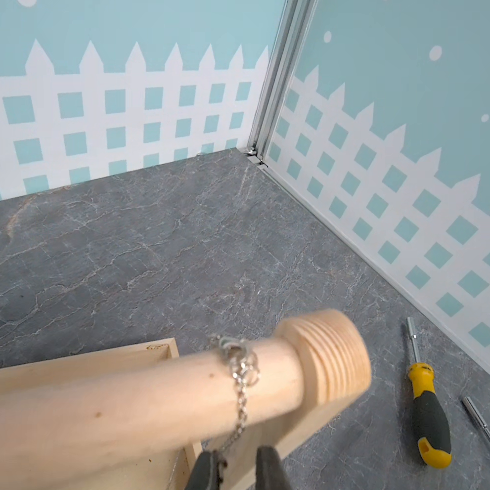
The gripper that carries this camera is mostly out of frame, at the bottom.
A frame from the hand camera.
How far forward, along the gripper's axis, is the yellow-handled screwdriver at (429, 422) from the tips of the jaws?
Answer:
Approximately 184 mm
left shift needed to align gripper with the yellow-handled screwdriver at (429, 422)? (Y/N)
Answer:
N
